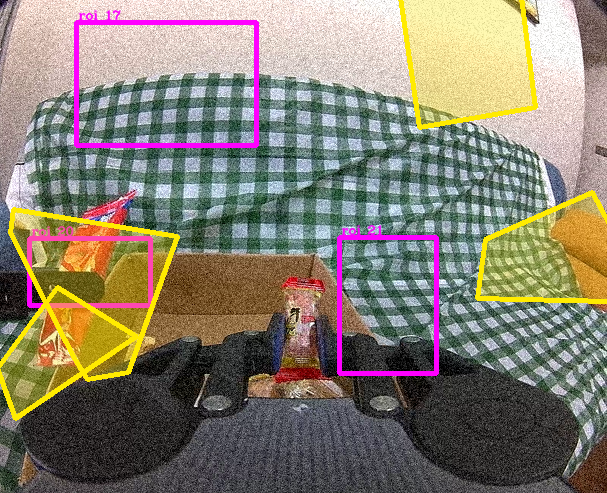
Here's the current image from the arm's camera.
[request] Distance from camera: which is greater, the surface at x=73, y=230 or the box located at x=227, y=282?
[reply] the surface at x=73, y=230
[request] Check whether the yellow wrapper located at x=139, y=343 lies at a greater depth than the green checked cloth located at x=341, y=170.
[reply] no
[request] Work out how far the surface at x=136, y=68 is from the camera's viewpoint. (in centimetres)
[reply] roughly 55.7cm
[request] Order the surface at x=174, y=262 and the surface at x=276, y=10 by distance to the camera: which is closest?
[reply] the surface at x=174, y=262
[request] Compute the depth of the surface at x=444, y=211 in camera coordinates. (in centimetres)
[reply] roughly 69.7cm
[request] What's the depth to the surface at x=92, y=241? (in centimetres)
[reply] roughly 15.8cm
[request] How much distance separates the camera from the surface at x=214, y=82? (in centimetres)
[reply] roughly 54.7cm
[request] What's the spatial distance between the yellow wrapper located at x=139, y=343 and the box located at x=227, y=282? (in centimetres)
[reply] roughly 15.6cm
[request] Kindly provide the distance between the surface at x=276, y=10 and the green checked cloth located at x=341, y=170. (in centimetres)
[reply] roughly 52.0cm
